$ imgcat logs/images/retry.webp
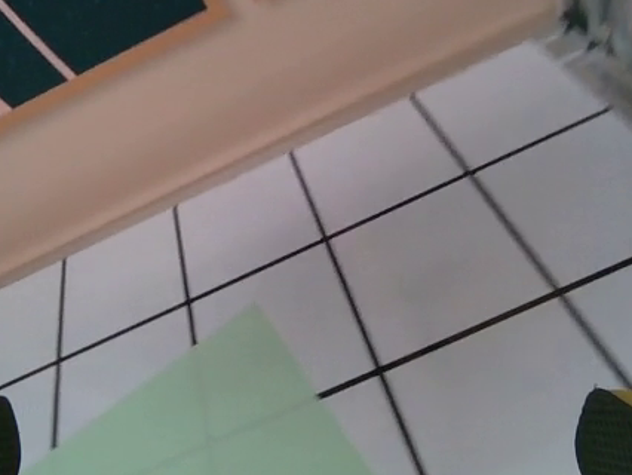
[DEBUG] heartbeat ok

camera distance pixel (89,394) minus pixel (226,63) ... -6 cm
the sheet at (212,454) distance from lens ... 32 cm
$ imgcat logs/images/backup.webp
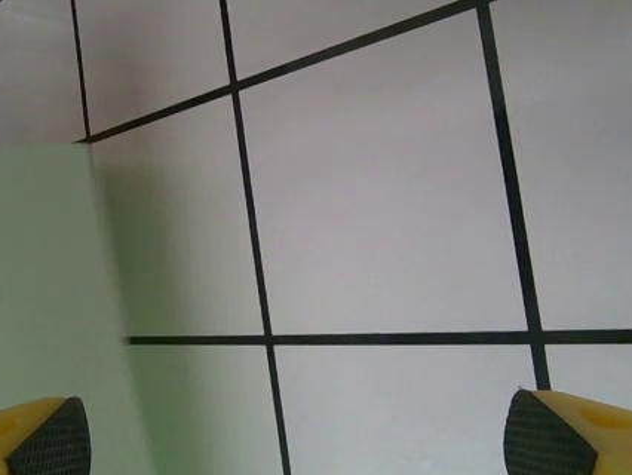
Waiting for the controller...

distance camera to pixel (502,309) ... 18 cm
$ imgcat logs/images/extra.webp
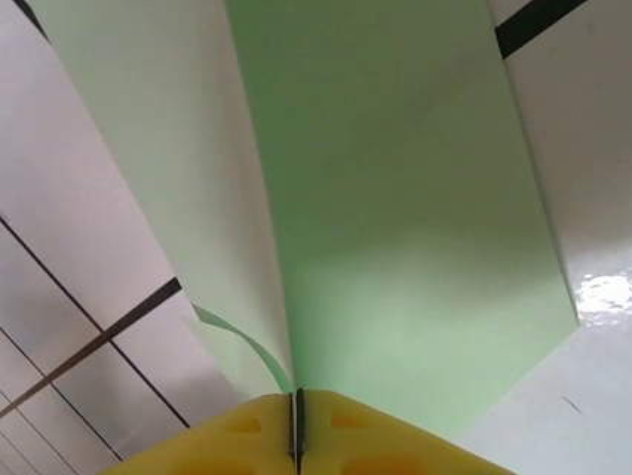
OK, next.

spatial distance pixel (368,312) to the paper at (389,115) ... 4 cm
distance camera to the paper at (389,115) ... 9 cm
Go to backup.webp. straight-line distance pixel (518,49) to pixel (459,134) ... 3 cm
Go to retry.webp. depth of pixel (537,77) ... 41 cm
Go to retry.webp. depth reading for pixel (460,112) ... 41 cm
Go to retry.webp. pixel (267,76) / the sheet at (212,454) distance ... 27 cm
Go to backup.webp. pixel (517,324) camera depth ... 18 cm
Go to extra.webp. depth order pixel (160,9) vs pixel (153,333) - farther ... pixel (153,333)
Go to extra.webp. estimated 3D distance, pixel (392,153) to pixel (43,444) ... 37 cm
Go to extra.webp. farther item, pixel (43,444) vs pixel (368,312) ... pixel (43,444)
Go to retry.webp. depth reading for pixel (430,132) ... 41 cm
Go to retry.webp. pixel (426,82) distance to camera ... 45 cm
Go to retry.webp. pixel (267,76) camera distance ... 44 cm
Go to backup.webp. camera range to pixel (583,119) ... 16 cm
